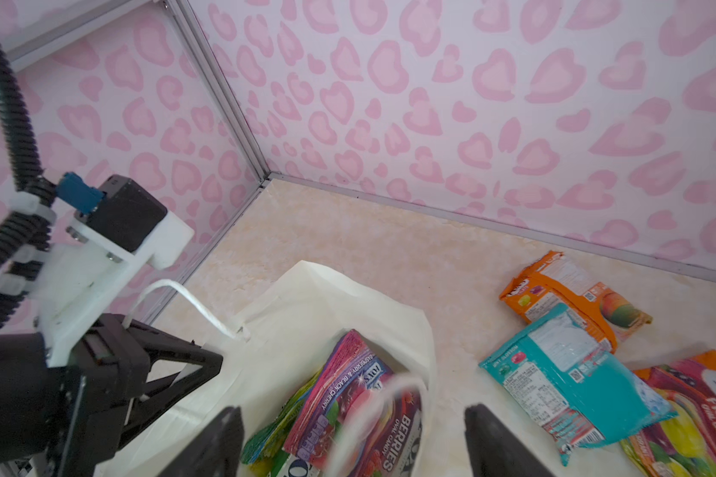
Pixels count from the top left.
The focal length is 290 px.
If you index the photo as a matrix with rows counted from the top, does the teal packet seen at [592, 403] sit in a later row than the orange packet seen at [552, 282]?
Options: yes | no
yes

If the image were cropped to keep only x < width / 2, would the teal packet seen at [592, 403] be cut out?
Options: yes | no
yes

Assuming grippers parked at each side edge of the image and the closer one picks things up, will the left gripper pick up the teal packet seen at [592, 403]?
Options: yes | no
no

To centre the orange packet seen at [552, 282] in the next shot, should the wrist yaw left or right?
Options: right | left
right

